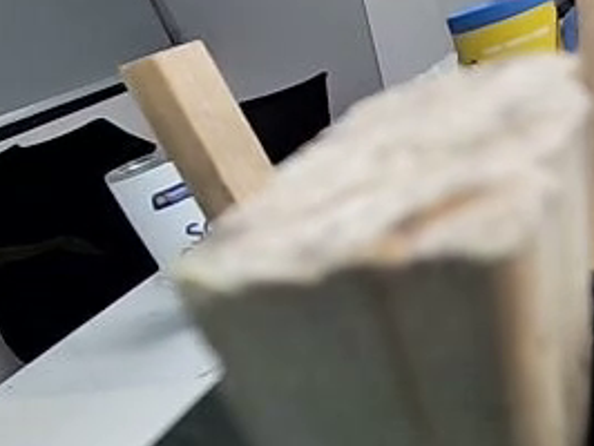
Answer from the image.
- What's the range from the camera to the spot at pixel <447, 424>?
- 54 mm, roughly.
- what's the real distance the spot at pixel <532, 3> to the spot at pixel <447, 424>
- About 490 mm, straight-line.
- What's the range from the camera to the spot at pixel <365, 284>?
- About 51 mm.
- Estimate the distance from the camera to the spot at pixel <503, 41>.
- The camera is 488 mm from the spot at pixel <503, 41>.
- Find the distance between the spot at pixel <532, 3> and the camera.
- About 482 mm from the camera.
- What is the Euclidean distance between the spot at pixel <503, 97> and the spot at pixel <365, 284>?
- Best guess: 35 mm.
- Estimate how far from the lens the spot at pixel <456, 346> is.
- That's 51 mm.
